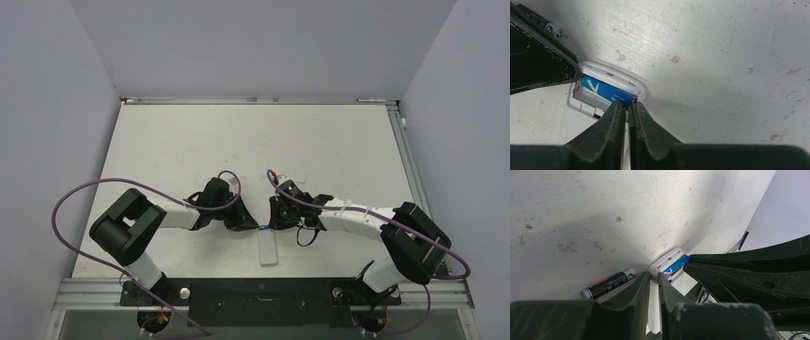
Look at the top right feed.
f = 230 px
Q: Estimate how far point (776, 85) lies from point (512, 79) in the physical scene. Give it in centimeters. Return JSON.
A: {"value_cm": 15.4}
Q: How far off is the blue battery seen at (603, 91) from whoever took this picture? Give it in centimeters. Return JSON.
A: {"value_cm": 15.6}
Q: Which would the camera see as farther away: point (725, 125) or point (670, 161)? Return JSON.
A: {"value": "point (725, 125)"}
Q: Point (776, 85) — depth? Give it in centimeters. Return JSON.
A: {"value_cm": 14.1}
